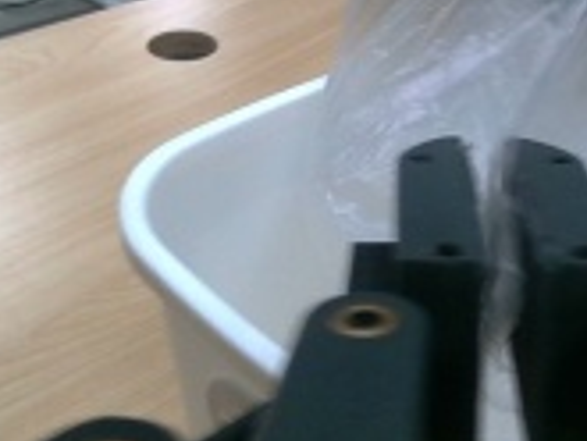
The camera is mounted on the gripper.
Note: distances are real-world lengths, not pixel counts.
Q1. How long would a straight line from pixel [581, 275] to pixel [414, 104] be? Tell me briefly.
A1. roughly 0.062m

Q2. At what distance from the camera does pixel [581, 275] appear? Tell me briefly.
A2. Around 0.077m.

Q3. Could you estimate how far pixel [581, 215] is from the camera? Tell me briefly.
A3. 0.087m.

